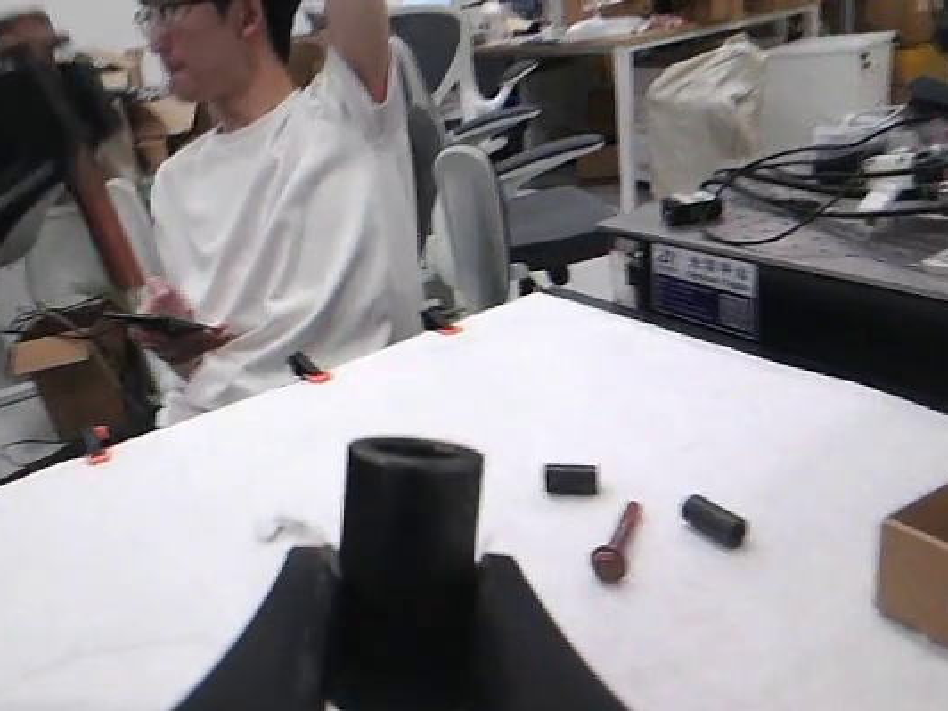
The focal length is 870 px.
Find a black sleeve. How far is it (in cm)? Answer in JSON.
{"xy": [410, 537], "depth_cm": 10.7}
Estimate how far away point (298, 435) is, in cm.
66.9
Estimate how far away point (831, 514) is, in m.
0.483
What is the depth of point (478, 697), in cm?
10.5
